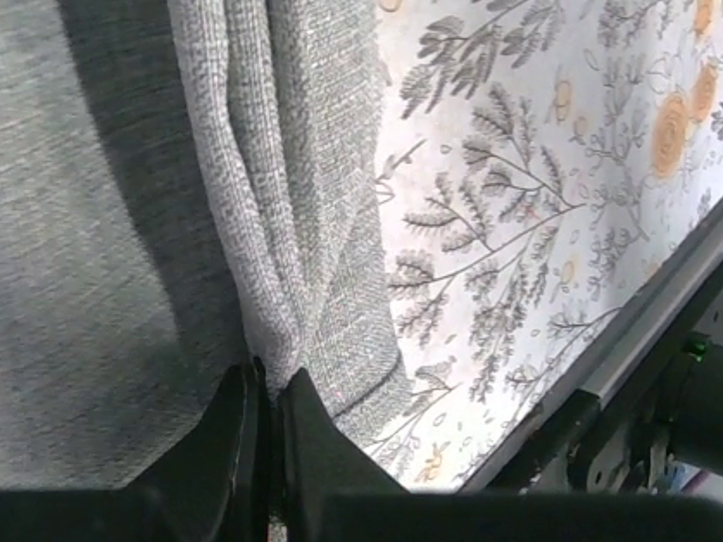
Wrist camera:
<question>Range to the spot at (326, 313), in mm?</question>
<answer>170 millimeters from the camera.</answer>
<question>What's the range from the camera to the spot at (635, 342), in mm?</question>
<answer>The depth is 363 millimeters.</answer>
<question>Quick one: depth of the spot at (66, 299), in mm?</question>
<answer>Close to 125 millimeters.</answer>
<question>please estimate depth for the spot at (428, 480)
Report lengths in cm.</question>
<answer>24.6 centimeters from the camera.</answer>
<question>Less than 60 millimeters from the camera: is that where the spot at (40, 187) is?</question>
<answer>no</answer>
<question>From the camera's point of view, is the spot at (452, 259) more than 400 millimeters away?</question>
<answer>no</answer>
